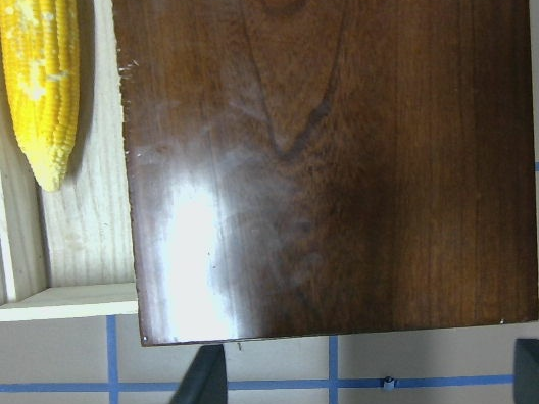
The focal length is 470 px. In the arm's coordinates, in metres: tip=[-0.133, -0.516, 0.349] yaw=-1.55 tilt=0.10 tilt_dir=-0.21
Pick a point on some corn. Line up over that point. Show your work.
Corn: pixel (40, 59)
Going straight down, the gripper lands at: (345, 268)
Offset right in the image ≈ -0.210 m
Offset up in the image ≈ 0.146 m
Image right, in the arm's axes = (cos(yaw), sin(yaw)) = (cos(-1.55), sin(-1.55)) = (0.021, -1.000)
Image up, in the arm's axes = (-sin(yaw), cos(yaw)) = (1.000, 0.021)
Move = offset right · image right + offset up · image up = -0.210 · (0.021, -1.000) + 0.146 · (1.000, 0.021) = (0.142, 0.213) m
New position = tip + move = (-0.133, -0.516) + (0.142, 0.213) = (0.009, -0.303) m
Length of the move = √(0.142² + 0.213²) = 0.256 m
Lined up before the move (within 0.02 m)? 0.256 ≥ 0.02, so no
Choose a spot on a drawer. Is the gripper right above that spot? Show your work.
Drawer: pixel (87, 233)
Going straight down, the gripper lands at: (345, 268)
Offset right in the image ≈ -0.210 m
Offset up in the image ≈ 0.017 m
Image right, in the arm's axes = (cos(yaw), sin(yaw)) = (cos(-1.55), sin(-1.55)) = (0.021, -1.000)
Image up, in the arm's axes = (-sin(yaw), cos(yaw)) = (1.000, 0.021)
Move = offset right · image right + offset up · image up = -0.210 · (0.021, -1.000) + 0.017 · (1.000, 0.021) = (0.013, 0.210) m
New position = tip + move = (-0.133, -0.516) + (0.013, 0.210) = (-0.120, -0.306) m
Length of the move = √(0.013² + 0.210²) = 0.210 m
Lined up (within 0.02 m)? 0.210 ≥ 0.02, so no
